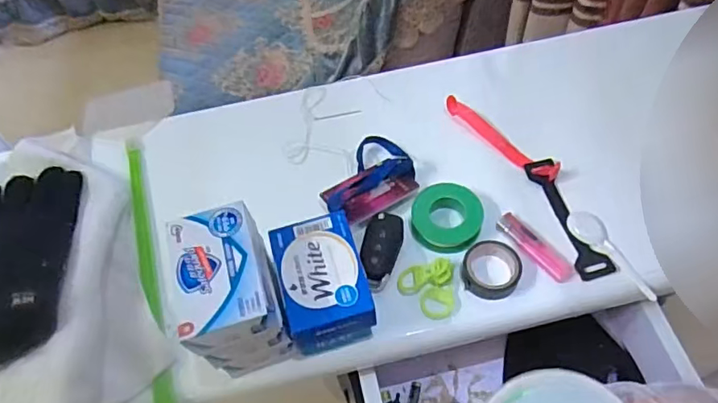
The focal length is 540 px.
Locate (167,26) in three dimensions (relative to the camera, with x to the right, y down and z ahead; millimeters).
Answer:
(-559, -513, 1591)

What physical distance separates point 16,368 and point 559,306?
45.5cm

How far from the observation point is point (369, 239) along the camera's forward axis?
499 mm

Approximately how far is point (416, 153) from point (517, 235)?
0.141 meters

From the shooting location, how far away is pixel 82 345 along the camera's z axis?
0.428 metres

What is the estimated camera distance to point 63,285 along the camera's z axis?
1.494ft

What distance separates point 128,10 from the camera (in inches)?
90.75

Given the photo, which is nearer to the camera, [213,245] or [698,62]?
[213,245]

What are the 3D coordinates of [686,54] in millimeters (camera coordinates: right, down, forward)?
(535, -240, 875)

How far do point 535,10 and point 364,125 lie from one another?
78.9cm

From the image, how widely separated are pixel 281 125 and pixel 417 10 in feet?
2.826

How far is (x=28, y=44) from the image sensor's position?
2.257 metres

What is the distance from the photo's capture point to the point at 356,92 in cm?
62.5

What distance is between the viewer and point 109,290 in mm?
493

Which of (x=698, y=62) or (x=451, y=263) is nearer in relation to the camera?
(x=451, y=263)

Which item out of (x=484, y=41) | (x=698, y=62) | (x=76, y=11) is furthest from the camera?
(x=76, y=11)

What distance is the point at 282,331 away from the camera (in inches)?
15.73

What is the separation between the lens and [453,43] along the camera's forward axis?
145.2cm

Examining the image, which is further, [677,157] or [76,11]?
[76,11]

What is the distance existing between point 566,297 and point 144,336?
1.275 feet

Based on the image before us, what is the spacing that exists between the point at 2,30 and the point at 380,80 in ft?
7.267

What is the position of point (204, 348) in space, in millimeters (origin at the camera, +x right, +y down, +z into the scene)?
(-107, 102, 370)

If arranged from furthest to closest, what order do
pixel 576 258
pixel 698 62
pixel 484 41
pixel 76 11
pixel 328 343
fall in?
pixel 76 11, pixel 484 41, pixel 698 62, pixel 576 258, pixel 328 343
